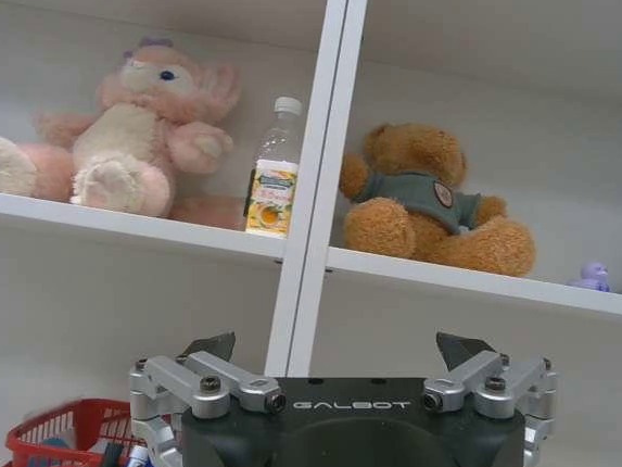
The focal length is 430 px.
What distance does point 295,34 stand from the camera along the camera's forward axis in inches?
24.80

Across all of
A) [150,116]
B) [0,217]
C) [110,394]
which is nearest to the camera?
[0,217]

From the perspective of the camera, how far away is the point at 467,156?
2.134 ft

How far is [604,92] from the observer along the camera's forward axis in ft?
2.097

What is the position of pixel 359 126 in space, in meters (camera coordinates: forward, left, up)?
(0.653, -0.075, 0.163)

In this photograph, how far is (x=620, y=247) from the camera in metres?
0.637

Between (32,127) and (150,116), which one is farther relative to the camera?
(32,127)

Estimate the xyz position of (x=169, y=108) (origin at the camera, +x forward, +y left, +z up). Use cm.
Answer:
(53.3, 17.5, 15.5)

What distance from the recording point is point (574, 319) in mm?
618

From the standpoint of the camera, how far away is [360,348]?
60.9 cm

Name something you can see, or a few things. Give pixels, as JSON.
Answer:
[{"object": "red basket", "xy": [61, 441]}]

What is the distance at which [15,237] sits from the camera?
2.012ft

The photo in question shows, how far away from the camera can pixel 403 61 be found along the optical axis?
65.0 centimetres

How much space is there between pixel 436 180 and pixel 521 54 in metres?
0.231

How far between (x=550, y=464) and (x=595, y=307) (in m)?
0.344

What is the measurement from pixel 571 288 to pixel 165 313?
0.501 meters

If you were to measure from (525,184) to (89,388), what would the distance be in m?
0.704

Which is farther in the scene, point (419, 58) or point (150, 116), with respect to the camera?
point (419, 58)
